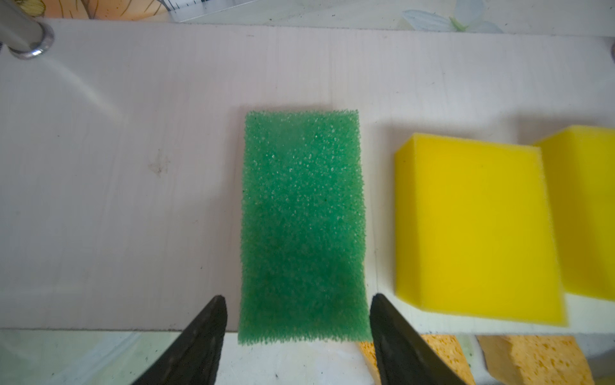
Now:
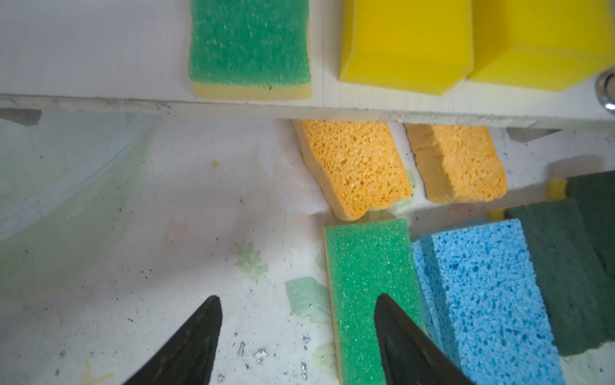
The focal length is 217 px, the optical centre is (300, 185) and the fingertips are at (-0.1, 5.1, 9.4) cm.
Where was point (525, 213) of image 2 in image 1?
out of view
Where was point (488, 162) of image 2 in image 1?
[568, 352]
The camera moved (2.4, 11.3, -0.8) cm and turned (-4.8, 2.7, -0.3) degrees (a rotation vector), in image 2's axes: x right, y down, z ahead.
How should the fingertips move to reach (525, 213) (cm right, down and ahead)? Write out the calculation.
Same point in image 1: out of view, so can't triangulate
Depth: about 18.2 cm
Right of the camera: about 19.1 cm
Down from the camera: about 2.2 cm
Offset = (right, down, depth) - fingertips = (19.1, 2.2, 18.2) - (-0.1, 5.1, 9.4) = (19.2, -2.9, 8.8) cm
Would closing now pinch that exact spot? no
